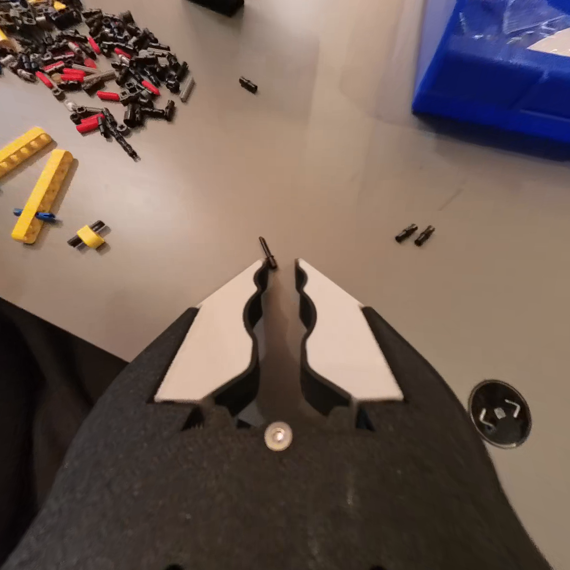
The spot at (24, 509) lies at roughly 17.3 cm from the camera.
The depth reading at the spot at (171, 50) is 20.5 cm.
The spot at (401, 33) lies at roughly 21.9 cm from the camera.
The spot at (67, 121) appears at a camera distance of 18.2 cm.
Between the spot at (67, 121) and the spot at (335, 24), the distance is 24.4 cm.
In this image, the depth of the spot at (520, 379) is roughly 14.0 cm.
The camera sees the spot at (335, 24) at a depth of 21.9 cm.
